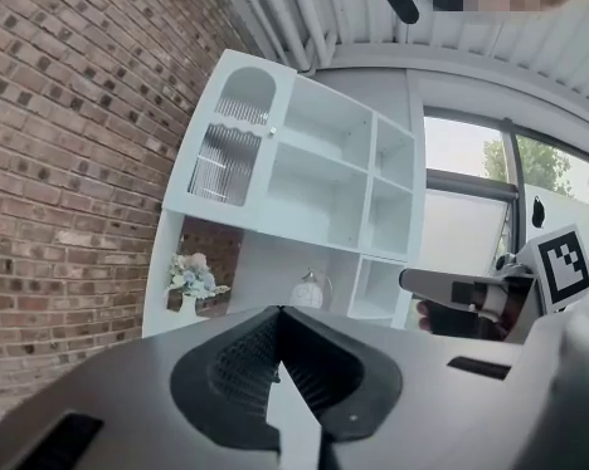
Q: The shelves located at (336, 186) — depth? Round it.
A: about 0.92 metres
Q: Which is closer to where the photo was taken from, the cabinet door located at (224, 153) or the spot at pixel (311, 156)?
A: the cabinet door located at (224, 153)
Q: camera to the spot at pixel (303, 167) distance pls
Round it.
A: about 0.78 metres
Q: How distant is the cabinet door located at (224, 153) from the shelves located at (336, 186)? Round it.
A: about 0.57 metres
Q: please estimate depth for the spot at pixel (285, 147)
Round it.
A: about 0.63 metres
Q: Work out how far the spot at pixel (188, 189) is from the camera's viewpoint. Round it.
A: about 0.50 metres
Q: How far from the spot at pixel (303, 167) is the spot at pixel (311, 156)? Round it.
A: about 0.11 metres
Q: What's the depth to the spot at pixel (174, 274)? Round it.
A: about 0.61 metres
